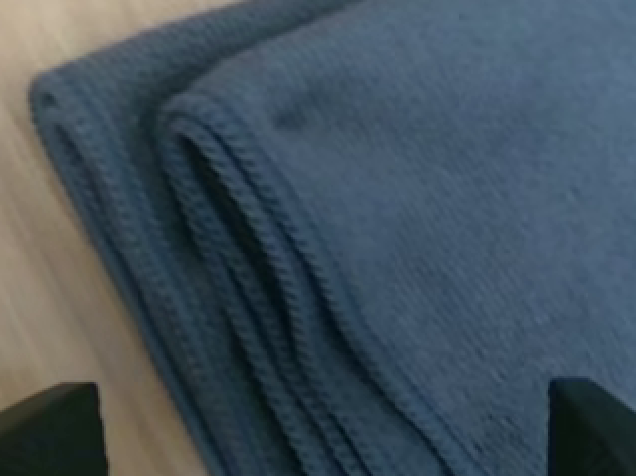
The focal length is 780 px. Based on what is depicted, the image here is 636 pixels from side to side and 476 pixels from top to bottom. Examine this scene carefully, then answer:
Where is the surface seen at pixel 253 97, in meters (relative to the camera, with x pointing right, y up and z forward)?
(-0.011, 0.024, 0.137)

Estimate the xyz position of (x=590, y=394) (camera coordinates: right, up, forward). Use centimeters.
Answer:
(3.7, -2.1, 10.3)

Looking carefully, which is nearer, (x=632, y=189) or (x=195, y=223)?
(x=195, y=223)

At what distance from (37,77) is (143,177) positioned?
24 mm

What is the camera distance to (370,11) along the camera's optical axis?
157 mm

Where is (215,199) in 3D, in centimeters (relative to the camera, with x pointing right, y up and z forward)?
(-1.7, 0.7, 13.9)

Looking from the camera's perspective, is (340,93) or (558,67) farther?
(558,67)

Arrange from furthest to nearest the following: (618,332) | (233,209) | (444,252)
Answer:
1. (618,332)
2. (444,252)
3. (233,209)

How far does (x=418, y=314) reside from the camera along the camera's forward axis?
0.505 ft

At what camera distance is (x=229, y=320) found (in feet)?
0.472

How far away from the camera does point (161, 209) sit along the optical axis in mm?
142

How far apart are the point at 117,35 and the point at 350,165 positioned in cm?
5.3

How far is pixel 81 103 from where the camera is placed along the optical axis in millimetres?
138

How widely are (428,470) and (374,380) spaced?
22mm

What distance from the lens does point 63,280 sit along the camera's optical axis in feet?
0.475

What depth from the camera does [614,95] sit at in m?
0.196

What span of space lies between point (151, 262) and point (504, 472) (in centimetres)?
8.4

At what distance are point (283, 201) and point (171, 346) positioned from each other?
0.110 ft

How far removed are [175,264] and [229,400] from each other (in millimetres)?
27

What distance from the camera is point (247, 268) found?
0.141 metres

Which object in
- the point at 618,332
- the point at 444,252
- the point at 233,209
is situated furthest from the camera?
the point at 618,332

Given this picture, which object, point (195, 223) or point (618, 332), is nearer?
point (195, 223)

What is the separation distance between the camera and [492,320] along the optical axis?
0.165 meters
